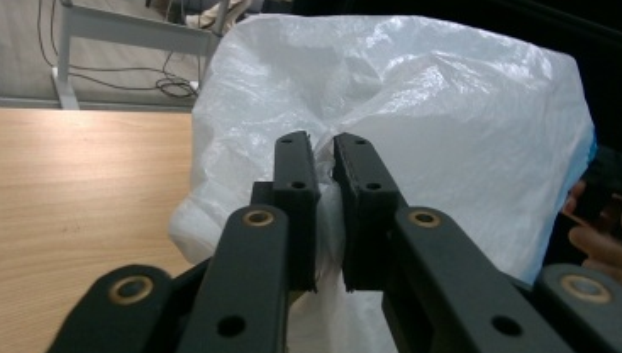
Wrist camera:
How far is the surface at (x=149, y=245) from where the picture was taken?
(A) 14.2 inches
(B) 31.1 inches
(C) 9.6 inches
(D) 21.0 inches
(A) 14.2 inches
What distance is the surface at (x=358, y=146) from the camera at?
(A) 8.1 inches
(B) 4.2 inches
(B) 4.2 inches
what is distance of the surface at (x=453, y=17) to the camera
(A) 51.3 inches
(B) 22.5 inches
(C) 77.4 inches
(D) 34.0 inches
(A) 51.3 inches
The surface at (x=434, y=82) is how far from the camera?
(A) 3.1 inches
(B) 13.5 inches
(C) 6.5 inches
(C) 6.5 inches
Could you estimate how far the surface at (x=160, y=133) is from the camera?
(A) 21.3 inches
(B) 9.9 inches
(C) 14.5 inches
(A) 21.3 inches
